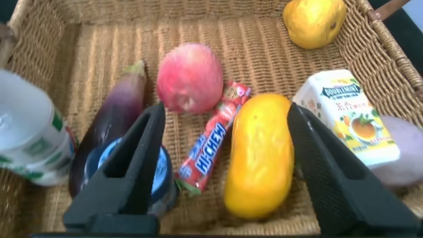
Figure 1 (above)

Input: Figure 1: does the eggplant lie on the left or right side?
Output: left
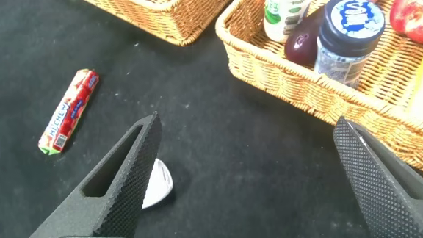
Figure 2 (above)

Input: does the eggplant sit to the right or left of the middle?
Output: right
